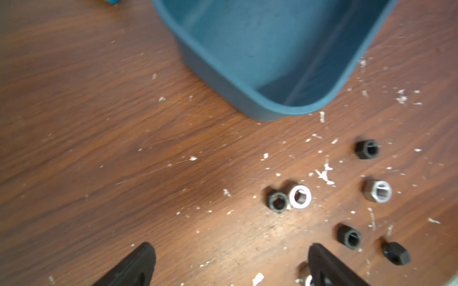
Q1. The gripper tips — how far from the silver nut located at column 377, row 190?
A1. 20.6 centimetres.

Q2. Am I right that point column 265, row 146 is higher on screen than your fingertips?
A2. Yes.

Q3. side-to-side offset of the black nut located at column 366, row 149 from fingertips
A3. Right by 15.9 centimetres.

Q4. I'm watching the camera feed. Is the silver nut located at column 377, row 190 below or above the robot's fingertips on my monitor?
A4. Above.

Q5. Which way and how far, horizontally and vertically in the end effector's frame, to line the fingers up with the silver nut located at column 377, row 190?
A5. Right by 18.0 centimetres, then down by 3.4 centimetres.

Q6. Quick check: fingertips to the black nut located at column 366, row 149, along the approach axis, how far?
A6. 10.8 centimetres.

